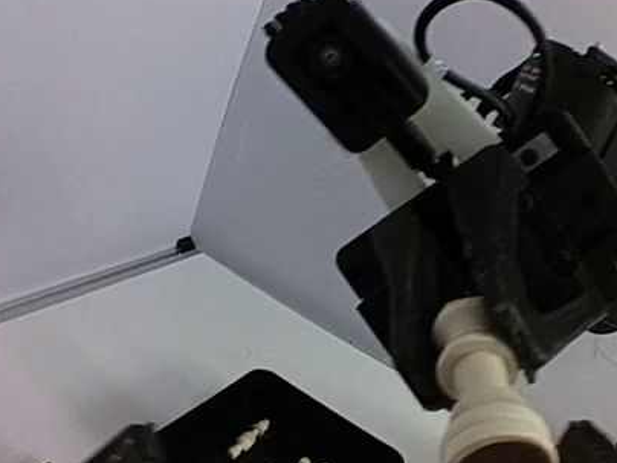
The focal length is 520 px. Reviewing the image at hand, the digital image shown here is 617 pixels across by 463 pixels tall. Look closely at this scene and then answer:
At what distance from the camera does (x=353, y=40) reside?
156 mm

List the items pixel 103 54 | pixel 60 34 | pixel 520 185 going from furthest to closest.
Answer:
pixel 103 54 → pixel 60 34 → pixel 520 185

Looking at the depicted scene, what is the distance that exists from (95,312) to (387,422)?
14.94 inches

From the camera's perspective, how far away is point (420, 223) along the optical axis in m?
0.160

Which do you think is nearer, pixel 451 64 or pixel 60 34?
pixel 60 34

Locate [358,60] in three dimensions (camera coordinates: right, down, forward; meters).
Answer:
(0.016, -0.055, 0.161)

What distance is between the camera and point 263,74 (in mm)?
766

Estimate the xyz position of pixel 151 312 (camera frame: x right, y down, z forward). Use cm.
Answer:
(-20.3, 10.6, 65.1)

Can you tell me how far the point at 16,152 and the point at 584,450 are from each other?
0.574 metres

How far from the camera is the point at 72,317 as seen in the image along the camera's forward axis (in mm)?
581

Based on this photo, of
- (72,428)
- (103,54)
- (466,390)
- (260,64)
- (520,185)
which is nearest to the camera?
(466,390)

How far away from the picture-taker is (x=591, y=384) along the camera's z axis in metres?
0.616

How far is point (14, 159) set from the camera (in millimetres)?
506

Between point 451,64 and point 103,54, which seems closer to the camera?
point 103,54

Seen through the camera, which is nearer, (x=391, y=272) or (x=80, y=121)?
(x=391, y=272)

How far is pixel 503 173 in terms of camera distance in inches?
5.48

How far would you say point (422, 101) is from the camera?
0.165 meters

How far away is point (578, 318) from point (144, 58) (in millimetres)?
599

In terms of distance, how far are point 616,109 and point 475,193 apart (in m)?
0.131

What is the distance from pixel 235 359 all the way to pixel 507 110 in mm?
487

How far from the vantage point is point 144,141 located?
2.228 feet

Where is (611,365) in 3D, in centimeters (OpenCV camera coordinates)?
(40.0, 18.8, 59.9)

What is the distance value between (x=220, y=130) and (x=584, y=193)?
2.340 ft
